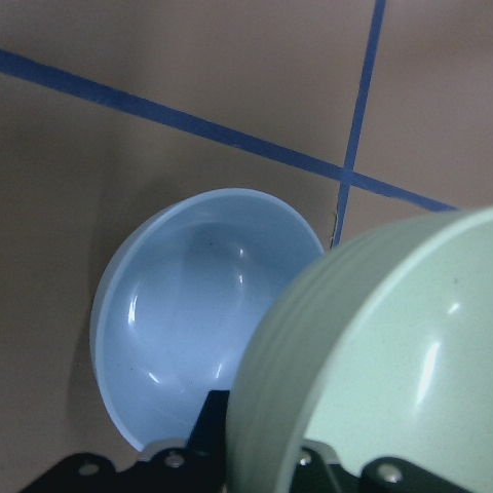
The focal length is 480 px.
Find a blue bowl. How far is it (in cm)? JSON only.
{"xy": [195, 307], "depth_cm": 27.0}
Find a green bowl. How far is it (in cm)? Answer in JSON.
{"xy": [401, 361], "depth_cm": 16.2}
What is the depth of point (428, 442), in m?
0.168
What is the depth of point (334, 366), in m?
0.096
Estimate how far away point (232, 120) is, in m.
0.278
